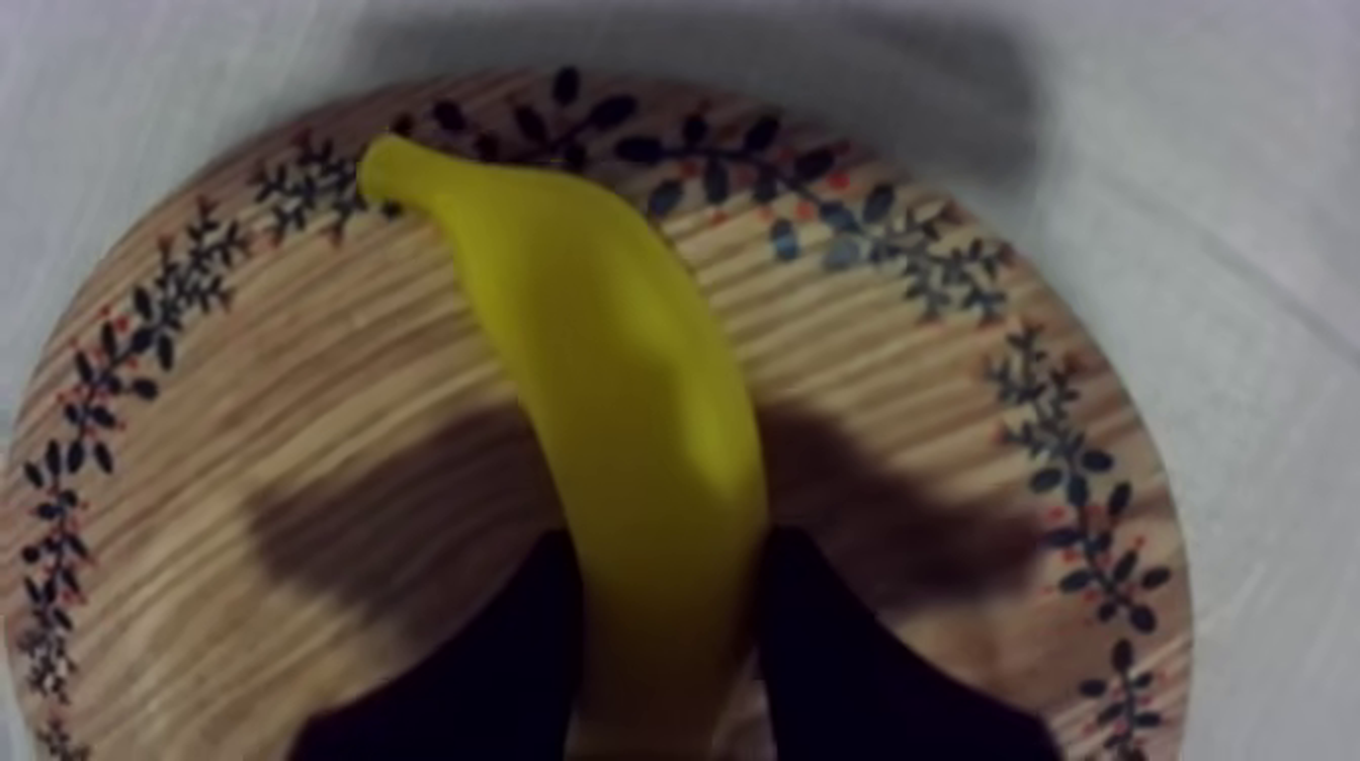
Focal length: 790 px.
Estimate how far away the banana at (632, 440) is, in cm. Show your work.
Actual span ≈ 8.5 cm
Edge pixels: (494, 167), (730, 635)
Span in the image = √((730 − 494)² + (635 − 167)²) = 524 px
Distance = focal length × actual span / span in the image = 790 × 8.5 / 524 = 12.8 cm
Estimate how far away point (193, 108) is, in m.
0.137
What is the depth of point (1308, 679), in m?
0.168
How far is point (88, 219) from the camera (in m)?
0.138
